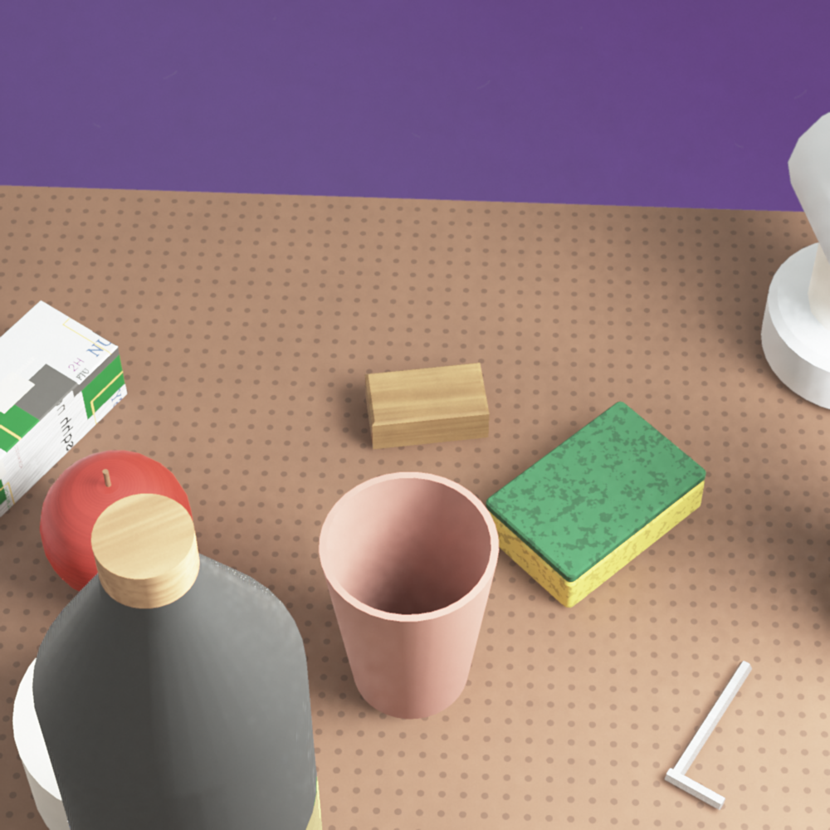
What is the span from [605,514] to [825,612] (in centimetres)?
11.0

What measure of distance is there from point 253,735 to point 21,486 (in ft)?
1.24

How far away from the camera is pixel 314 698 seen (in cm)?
93.6

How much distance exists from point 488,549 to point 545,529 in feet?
0.29

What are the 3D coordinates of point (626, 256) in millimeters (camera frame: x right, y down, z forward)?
(110, -82, 1094)

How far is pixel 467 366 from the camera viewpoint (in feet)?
3.36

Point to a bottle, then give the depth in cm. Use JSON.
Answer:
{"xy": [175, 688], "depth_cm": 63.5}

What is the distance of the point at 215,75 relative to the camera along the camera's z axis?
8.161ft

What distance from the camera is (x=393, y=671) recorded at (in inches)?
34.98

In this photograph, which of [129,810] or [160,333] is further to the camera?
[160,333]

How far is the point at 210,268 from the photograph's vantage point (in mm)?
1091

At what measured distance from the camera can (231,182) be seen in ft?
7.81

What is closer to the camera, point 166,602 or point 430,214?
point 166,602

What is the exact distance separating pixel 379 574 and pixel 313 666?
0.06 meters

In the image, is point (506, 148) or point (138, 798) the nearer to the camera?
point (138, 798)

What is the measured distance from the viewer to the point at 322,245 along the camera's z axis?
1.10m

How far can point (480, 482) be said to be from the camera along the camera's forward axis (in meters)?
1.01

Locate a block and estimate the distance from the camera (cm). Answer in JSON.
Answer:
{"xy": [427, 406], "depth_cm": 100.8}

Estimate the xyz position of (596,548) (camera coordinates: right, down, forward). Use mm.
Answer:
(82, 60, 951)
